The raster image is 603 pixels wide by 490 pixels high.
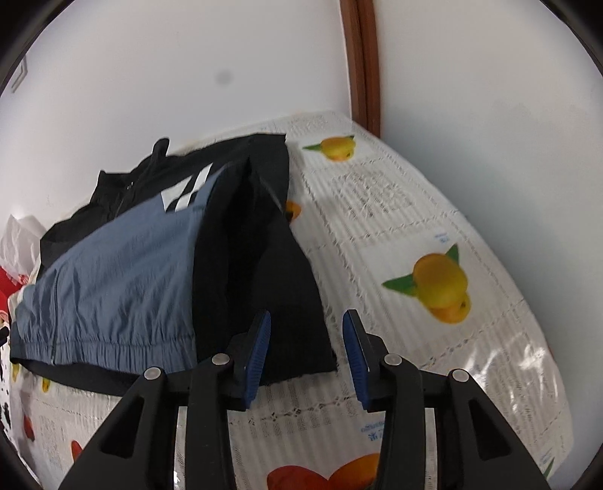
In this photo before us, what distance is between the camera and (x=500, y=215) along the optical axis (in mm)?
217

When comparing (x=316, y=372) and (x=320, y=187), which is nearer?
(x=316, y=372)

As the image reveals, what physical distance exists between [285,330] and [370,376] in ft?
0.27

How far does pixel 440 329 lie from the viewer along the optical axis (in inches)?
5.53

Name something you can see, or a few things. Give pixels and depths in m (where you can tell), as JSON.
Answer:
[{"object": "white chevron logo", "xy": [187, 190], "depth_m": 0.263}, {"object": "elastic hem", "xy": [113, 354]}]

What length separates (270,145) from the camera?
298 mm

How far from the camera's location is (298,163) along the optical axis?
11.43 inches

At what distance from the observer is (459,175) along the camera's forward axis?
0.27 meters

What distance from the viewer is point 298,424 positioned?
0.12 metres

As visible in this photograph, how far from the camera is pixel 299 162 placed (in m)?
0.29

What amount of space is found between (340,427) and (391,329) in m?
0.07

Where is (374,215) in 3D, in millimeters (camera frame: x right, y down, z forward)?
(66, -39, 216)

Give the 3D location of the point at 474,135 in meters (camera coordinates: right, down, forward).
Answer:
(0.220, -0.157, 0.214)

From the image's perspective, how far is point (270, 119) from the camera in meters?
0.43

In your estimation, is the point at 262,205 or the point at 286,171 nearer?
the point at 262,205

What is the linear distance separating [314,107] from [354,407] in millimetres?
524

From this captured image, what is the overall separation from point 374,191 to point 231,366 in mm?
222

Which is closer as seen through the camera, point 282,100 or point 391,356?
point 391,356
